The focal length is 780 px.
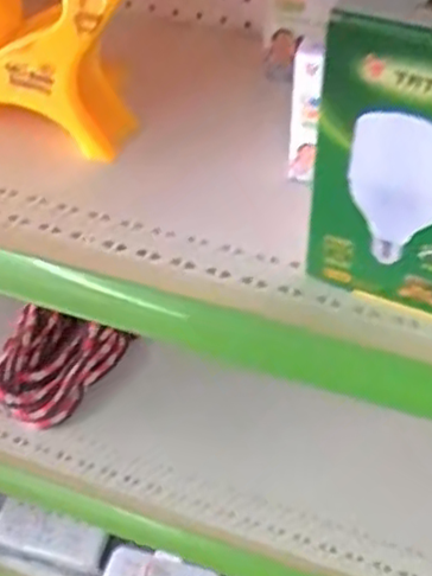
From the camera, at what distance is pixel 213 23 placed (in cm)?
75.7

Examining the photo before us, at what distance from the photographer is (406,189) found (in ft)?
1.392

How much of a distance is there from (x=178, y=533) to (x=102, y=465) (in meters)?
0.106

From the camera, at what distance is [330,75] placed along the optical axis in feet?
1.305

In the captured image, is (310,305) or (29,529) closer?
(310,305)

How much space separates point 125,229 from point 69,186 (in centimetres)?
9.0

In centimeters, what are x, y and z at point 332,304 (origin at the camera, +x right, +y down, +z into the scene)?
(7.3, 1.0, 48.9)

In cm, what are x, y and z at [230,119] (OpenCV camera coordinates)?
(1.3, -14.9, 69.3)

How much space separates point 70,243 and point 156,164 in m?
0.143

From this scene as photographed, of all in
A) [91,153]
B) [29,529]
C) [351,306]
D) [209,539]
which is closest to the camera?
[351,306]

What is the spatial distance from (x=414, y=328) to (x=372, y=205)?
0.089 metres

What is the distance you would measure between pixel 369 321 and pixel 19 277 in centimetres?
23.1

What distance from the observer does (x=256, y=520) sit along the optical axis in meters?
0.731

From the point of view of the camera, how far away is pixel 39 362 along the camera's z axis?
85.2cm

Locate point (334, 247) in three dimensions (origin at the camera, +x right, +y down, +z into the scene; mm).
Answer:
(72, -25, 474)

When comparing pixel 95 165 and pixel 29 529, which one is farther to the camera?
pixel 29 529

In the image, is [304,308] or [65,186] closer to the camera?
[304,308]

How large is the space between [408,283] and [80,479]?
1.408 ft

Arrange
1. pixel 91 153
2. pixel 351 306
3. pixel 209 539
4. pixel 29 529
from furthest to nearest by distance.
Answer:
pixel 29 529 → pixel 209 539 → pixel 91 153 → pixel 351 306

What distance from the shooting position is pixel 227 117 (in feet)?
2.276

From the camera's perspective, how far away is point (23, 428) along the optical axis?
2.646ft

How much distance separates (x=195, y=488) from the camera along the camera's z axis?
0.768 metres

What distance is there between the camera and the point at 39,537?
3.382 ft
